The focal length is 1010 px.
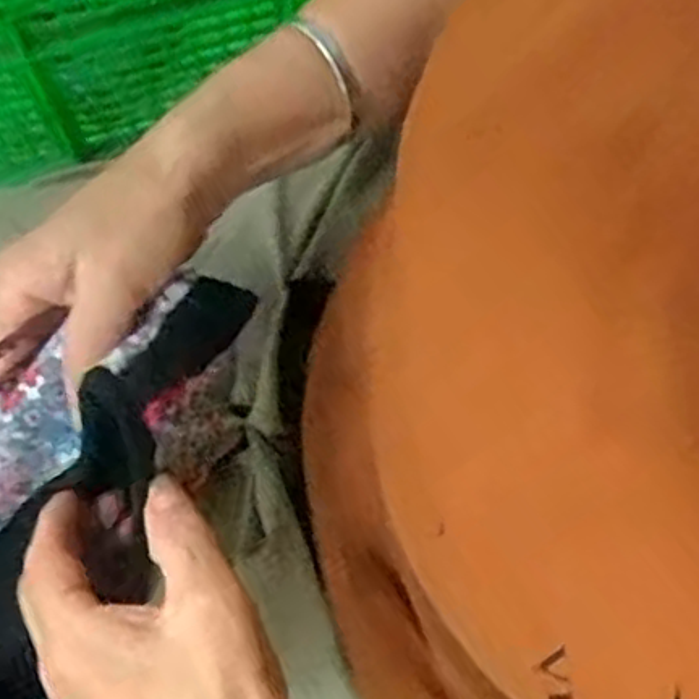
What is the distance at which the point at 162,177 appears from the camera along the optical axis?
0.367 m

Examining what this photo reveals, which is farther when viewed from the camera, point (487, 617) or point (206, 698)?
point (206, 698)

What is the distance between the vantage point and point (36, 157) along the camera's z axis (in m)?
0.706

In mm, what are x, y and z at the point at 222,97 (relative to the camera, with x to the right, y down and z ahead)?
(-50, -99, 392)

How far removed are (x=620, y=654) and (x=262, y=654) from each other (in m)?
0.122

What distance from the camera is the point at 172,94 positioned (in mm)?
686

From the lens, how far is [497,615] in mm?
256

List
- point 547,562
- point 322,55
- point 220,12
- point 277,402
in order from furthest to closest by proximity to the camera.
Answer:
point 220,12 > point 277,402 > point 322,55 > point 547,562

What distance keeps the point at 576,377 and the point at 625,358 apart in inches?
0.59

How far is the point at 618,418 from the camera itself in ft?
0.803

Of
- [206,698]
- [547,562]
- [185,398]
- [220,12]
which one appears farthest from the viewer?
[220,12]

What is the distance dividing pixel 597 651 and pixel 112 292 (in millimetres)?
207

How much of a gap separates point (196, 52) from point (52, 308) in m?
0.331

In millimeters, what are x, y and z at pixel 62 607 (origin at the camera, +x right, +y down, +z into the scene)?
(-92, 82, 319)

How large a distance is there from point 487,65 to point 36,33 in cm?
33.9

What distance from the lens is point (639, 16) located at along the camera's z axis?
250mm

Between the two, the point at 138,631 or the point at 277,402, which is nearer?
the point at 138,631

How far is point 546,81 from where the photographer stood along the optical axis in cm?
27.7

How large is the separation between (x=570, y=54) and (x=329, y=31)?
172mm

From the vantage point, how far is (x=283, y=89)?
0.407 meters

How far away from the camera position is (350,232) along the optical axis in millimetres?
517

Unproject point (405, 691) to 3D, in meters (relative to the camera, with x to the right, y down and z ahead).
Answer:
(0.024, 0.150, 0.451)
